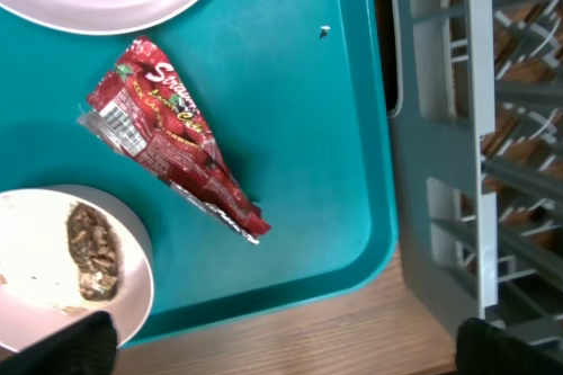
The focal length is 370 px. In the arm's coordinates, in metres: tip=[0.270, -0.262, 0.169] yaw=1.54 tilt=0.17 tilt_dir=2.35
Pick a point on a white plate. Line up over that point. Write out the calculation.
White plate: pixel (90, 17)
Where the gripper would land: (257, 171)
Offset right in the picture ≈ -0.092 m
Offset up in the picture ≈ 0.094 m
Picture right, in the arm's axes = (cos(yaw), sin(yaw)) = (cos(1.54), sin(1.54)) = (0.031, 1.000)
Picture up, in the arm's axes = (-sin(yaw), cos(yaw)) = (-1.000, 0.031)
Move = offset right * picture right + offset up * picture up = -0.092 * (0.031, 1.000) + 0.094 * (-1.000, 0.031) = (-0.097, -0.089) m
Target = tip + move = (0.270, -0.262) + (-0.097, -0.089) = (0.173, -0.351) m
Length of the move = sqrt((-0.097)^2 + (-0.089)^2) = 0.132 m
Lined up before moving (within 0.02 m)? 0.132 >= 0.02, so no
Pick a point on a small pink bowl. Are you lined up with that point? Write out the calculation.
Small pink bowl: pixel (12, 322)
Where the gripper would land: (257, 171)
Offset right in the picture ≈ -0.166 m
Offset up in the picture ≈ -0.093 m
Picture right, in the arm's axes = (cos(yaw), sin(yaw)) = (cos(1.54), sin(1.54)) = (0.031, 1.000)
Picture up, in the arm's axes = (-sin(yaw), cos(yaw)) = (-1.000, 0.031)
Move = offset right * picture right + offset up * picture up = -0.166 * (0.031, 1.000) + (-0.093) * (-1.000, 0.031) = (0.088, -0.169) m
Target = tip + move = (0.270, -0.262) + (0.088, -0.169) = (0.358, -0.431) m
Length of the move = sqrt(0.088^2 + (-0.169)^2) = 0.191 m
Lined up (within 0.02 m)? 0.191 >= 0.02, so no
